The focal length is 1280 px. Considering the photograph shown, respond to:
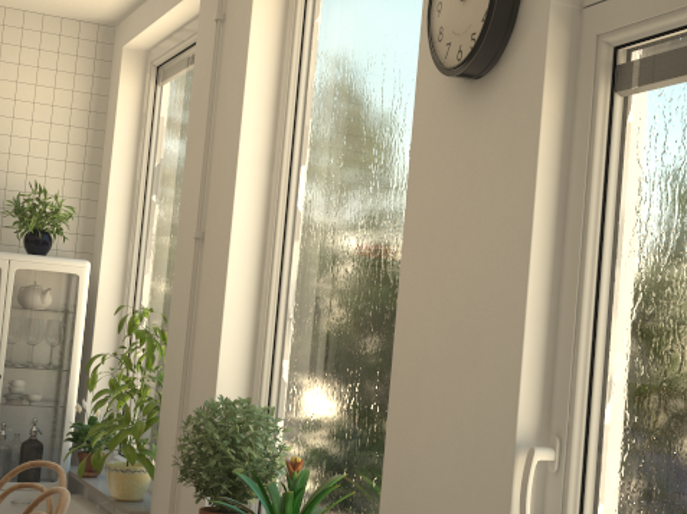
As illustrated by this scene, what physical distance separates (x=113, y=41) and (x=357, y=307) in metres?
3.71

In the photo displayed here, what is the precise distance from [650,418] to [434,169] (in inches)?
39.1

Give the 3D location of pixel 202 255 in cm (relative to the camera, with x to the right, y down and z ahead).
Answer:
(-54, -1, 508)

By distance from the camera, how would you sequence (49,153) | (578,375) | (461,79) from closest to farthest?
(578,375) < (461,79) < (49,153)

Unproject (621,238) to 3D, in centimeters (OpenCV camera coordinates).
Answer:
(57, -4, 257)

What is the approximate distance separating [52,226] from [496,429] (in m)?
4.42

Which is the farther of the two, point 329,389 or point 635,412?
point 329,389

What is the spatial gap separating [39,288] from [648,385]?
15.3ft

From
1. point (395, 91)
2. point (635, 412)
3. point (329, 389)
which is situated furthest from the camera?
point (329, 389)

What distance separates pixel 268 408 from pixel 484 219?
1.70 meters

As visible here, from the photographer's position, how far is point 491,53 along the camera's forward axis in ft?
9.46

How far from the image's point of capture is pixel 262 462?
14.5 feet

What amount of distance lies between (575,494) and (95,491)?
3809 millimetres

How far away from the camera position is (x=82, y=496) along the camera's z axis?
6.71 meters

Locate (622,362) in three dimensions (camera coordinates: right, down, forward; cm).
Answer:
(56, 21, 252)

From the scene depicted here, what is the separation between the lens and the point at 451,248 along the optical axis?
3.03m

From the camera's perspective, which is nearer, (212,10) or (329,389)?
(329,389)

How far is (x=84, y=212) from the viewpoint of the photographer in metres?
7.14

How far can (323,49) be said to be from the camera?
4.56 m

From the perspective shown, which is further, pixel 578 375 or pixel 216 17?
pixel 216 17

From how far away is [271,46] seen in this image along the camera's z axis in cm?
483

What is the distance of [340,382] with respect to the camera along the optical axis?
408 cm

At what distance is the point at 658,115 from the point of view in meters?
2.49
